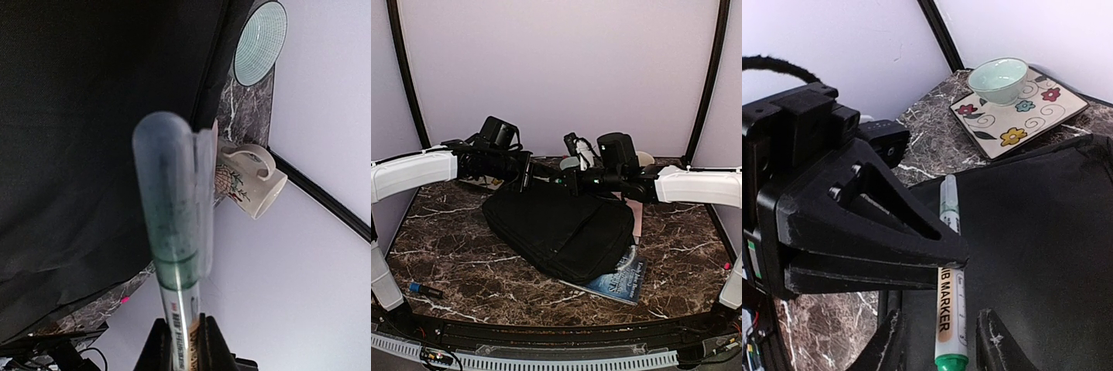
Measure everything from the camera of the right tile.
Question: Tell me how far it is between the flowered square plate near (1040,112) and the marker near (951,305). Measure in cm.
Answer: 42.5 centimetres

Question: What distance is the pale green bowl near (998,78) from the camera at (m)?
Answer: 0.488 metres

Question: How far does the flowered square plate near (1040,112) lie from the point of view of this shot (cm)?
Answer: 43.0 centimetres

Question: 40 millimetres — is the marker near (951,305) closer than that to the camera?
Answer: No

